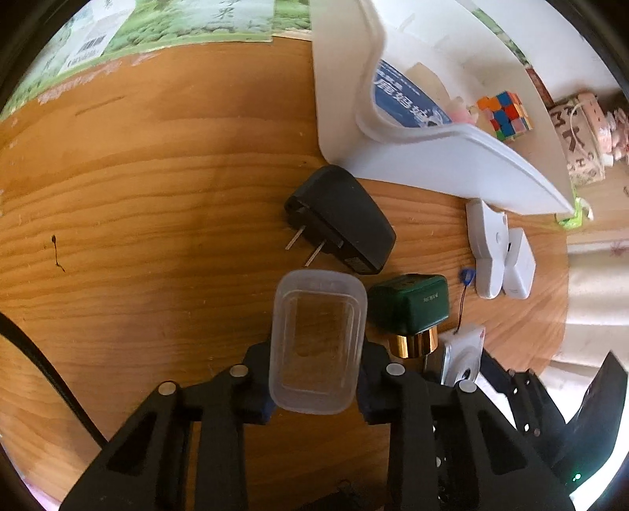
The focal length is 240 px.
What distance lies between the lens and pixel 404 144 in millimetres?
84

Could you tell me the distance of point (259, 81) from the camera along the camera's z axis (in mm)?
125

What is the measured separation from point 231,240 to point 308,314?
0.190 feet

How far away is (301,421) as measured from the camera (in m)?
0.128

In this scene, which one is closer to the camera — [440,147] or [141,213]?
[440,147]

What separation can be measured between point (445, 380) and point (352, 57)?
19.2 cm

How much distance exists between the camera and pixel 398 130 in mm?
76

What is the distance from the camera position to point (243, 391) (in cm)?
7.3

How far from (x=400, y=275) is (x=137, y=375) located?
175mm

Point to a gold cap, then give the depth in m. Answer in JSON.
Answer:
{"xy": [414, 344], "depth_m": 0.121}

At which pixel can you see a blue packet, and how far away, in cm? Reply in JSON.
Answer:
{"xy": [405, 98], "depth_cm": 11.9}

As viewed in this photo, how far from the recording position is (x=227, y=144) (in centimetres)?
11.9

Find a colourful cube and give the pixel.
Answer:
(504, 116)

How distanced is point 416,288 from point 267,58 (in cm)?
18.3

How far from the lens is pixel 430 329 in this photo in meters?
0.118

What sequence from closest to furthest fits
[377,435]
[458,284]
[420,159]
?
1. [420,159]
2. [377,435]
3. [458,284]

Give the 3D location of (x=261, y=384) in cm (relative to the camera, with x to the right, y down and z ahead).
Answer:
(-1.9, 4.3, 7.7)

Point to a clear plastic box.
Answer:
(318, 342)

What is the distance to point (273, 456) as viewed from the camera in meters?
0.120

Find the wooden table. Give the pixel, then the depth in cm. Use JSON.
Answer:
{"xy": [157, 219], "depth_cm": 10.6}

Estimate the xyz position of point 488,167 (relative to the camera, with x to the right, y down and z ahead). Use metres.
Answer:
(0.092, -0.051, 0.097)

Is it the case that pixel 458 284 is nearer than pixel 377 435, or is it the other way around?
pixel 377 435

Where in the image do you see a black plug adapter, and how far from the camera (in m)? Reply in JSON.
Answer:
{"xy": [339, 219], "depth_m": 0.113}
